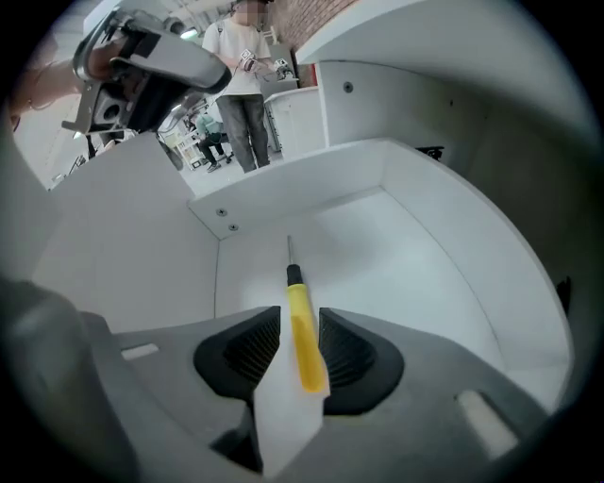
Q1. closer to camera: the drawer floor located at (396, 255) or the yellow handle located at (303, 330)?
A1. The yellow handle.

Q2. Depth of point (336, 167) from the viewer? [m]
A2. 0.185 meters.

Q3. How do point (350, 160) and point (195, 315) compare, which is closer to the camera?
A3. Point (195, 315).

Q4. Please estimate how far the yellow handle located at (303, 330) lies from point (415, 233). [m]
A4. 0.179 meters.

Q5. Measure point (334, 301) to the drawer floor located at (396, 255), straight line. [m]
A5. 0.092 meters.

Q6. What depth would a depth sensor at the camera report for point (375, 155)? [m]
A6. 0.180 meters.

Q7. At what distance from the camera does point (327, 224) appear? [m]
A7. 0.199 meters.

